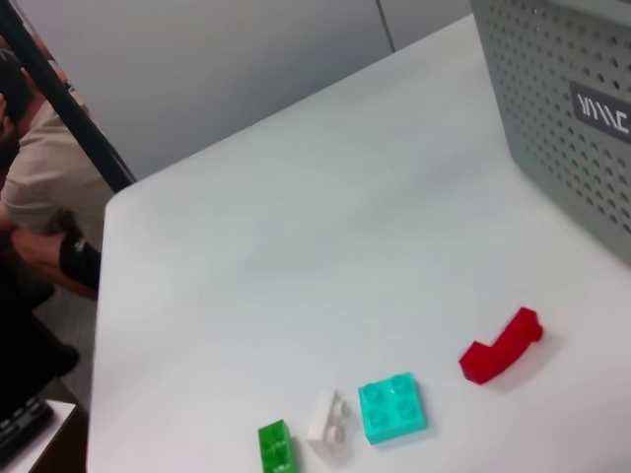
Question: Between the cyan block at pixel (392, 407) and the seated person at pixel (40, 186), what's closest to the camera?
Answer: the cyan block

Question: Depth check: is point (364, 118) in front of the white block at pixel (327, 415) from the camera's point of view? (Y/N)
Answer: N

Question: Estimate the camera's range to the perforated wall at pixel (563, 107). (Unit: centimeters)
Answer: 31.7cm

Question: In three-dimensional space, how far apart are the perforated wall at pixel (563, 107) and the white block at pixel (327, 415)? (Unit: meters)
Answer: 0.206m

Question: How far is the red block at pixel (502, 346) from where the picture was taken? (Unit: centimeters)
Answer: 31.8cm

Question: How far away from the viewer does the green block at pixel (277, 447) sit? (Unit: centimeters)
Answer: 32.4cm

